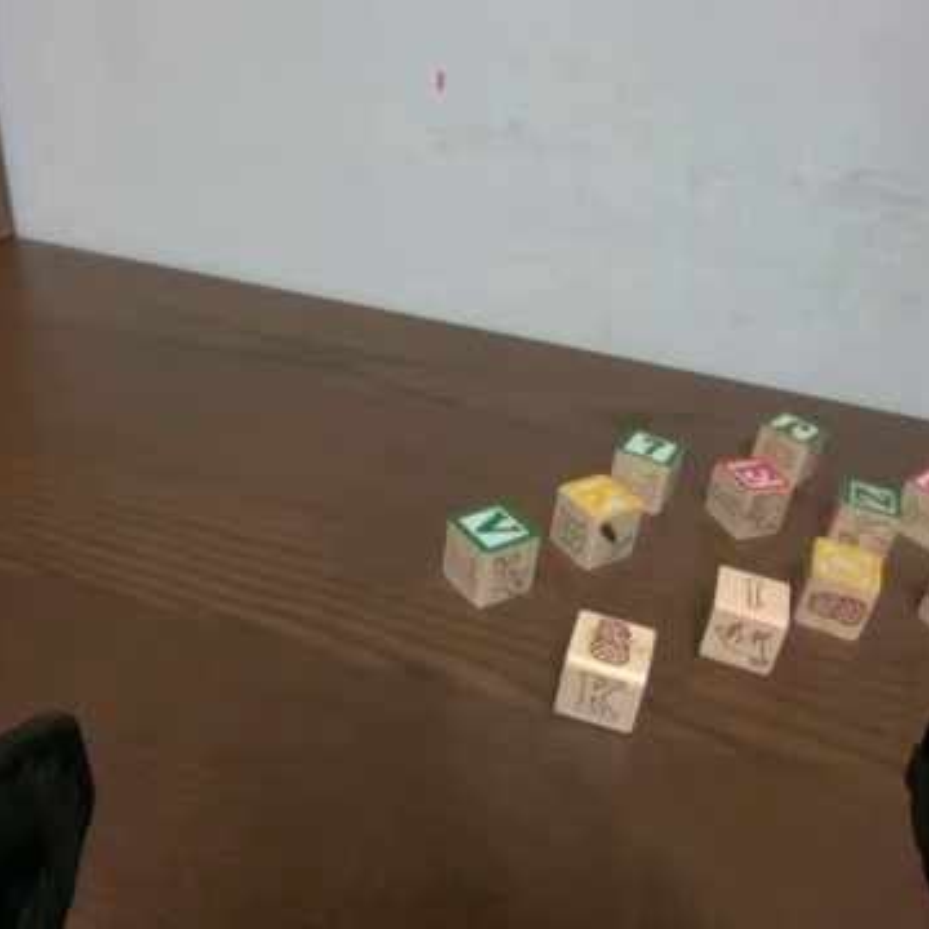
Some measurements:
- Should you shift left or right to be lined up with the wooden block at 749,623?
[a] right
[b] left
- a
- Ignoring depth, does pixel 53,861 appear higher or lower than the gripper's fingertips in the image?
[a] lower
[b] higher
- a
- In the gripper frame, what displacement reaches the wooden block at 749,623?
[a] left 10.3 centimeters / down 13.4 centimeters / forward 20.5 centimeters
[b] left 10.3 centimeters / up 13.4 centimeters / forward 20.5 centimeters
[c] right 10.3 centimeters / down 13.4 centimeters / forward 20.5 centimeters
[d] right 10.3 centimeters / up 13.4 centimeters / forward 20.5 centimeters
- c
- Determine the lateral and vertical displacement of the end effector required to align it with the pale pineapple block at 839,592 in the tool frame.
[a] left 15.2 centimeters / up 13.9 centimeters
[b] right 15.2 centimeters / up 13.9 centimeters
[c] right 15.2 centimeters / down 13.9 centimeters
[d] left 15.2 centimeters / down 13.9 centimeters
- c
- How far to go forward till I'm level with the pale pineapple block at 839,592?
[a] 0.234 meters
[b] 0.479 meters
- a
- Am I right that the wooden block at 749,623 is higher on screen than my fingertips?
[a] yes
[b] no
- a
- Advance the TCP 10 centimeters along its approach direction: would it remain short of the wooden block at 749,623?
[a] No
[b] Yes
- b
